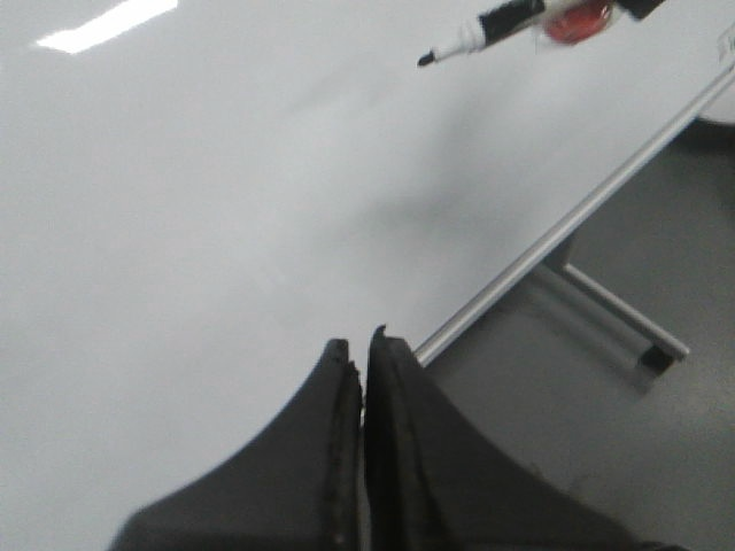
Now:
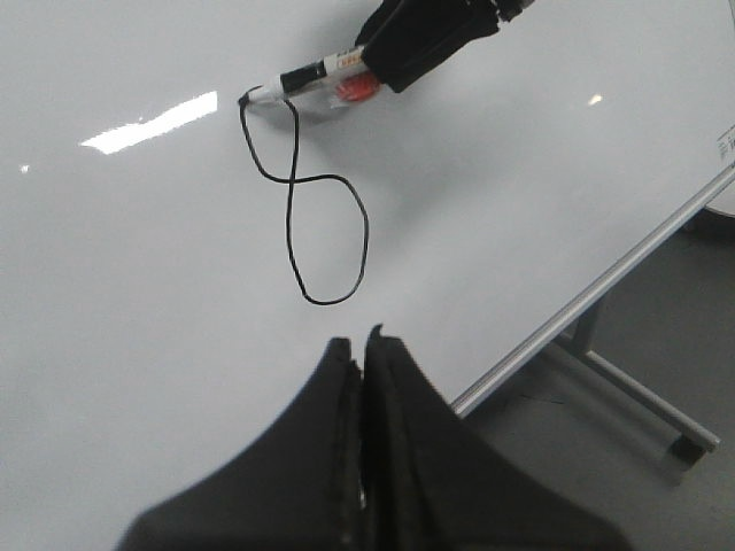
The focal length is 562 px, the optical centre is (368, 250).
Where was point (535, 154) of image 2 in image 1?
[530, 63]
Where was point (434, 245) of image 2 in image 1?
[419, 167]
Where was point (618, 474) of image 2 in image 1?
[590, 382]
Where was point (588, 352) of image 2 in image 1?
[566, 266]
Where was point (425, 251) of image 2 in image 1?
[409, 175]
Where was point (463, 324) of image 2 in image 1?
[448, 251]
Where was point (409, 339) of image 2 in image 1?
[391, 269]
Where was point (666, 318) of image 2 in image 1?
[644, 232]
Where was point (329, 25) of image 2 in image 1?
out of view
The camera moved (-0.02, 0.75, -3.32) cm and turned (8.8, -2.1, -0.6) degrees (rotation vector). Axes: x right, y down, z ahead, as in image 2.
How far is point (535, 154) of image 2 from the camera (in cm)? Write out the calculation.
Same point in image 1: (530, 63)
Lens distortion: small
Without the rotation = (530, 63) rotated by (-8.8, 2.1, 0.6) degrees = (547, 155)
Shift in x = 547 - 535 = 12 px
Pixels from centre = 547 - 368 = 179 px
Depth = (focal length * move right - pixels from centre * move ahead) / shift = (562 * (-0.02) - 179 * (-3.32)) / 12 = (-11.24 - (-594.28)) / 12 = 583.04 / 12 = 48.6 cm
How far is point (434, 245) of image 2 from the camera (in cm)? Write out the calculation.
Same point in image 1: (419, 167)
Lens distortion: small
Without the rotation = (419, 167) rotated by (-8.8, 2.1, 0.6) degrees = (440, 254)
Shift in y = 254 - 245 = 9 px, too small to triangulate
Depth by eye: about 43.6 cm
